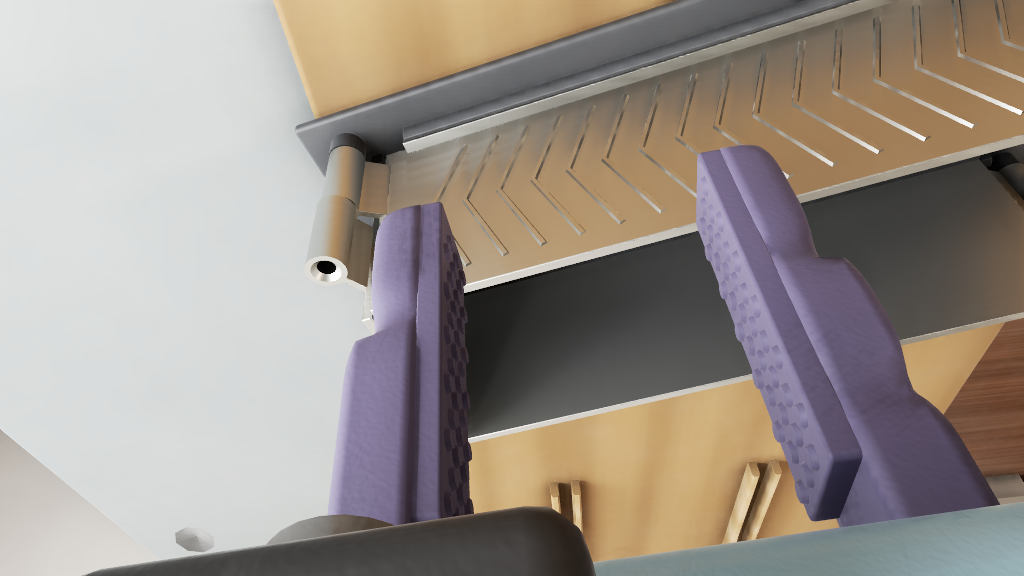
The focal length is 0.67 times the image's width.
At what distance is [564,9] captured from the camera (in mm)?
203

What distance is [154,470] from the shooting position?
40.2 centimetres

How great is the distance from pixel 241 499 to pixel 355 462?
40.1 centimetres

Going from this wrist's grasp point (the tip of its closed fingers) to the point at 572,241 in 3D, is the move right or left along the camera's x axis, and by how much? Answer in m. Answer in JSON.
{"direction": "right", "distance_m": 0.025}

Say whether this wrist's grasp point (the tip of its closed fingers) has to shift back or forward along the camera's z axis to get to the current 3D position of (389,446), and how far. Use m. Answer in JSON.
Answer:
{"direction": "back", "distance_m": 0.037}

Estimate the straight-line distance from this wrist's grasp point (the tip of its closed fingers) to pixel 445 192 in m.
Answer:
0.093

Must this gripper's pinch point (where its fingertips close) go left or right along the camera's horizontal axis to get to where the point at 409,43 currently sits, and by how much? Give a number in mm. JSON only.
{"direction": "left", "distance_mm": 22}

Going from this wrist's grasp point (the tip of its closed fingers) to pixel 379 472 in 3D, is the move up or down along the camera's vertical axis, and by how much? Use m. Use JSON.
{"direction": "down", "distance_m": 0.030}

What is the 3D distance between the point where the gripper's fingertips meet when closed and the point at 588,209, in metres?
0.073

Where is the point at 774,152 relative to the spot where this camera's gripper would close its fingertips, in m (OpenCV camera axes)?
(0.076, -0.025, 0.058)

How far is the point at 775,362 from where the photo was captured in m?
0.083

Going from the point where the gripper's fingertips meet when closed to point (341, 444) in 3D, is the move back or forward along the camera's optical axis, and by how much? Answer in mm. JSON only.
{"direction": "back", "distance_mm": 35}

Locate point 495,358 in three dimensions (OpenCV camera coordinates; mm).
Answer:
(-6, 26, 254)

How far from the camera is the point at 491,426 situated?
23.6 centimetres

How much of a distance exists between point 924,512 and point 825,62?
160 mm

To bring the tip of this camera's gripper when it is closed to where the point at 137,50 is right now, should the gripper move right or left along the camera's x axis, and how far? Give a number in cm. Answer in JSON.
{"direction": "left", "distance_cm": 10.8}

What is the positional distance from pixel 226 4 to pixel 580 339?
0.157 meters

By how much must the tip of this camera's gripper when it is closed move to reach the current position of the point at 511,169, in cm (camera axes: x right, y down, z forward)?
(0.9, -2.6, 8.7)

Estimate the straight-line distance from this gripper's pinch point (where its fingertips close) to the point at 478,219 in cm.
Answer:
7.6

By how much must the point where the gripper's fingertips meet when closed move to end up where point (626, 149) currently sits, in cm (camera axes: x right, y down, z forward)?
(4.2, -3.0, 7.7)
